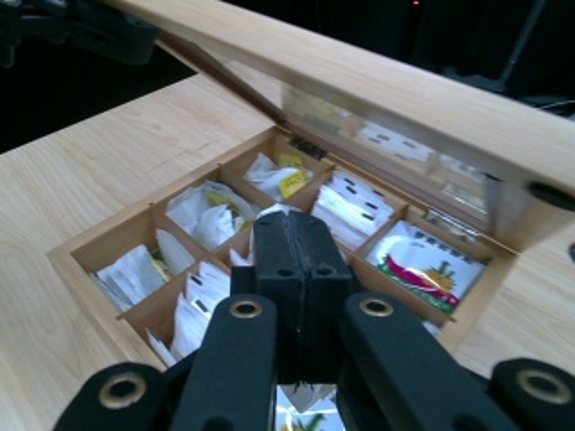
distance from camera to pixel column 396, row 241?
29.2 centimeters

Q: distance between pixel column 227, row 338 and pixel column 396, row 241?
24.5 centimeters

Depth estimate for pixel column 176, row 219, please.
31.0 centimeters

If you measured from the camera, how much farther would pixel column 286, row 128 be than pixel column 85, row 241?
9.8 centimeters

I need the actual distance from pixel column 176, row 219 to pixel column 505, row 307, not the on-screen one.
27.9 centimeters

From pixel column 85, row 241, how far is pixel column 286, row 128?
19.6 centimeters

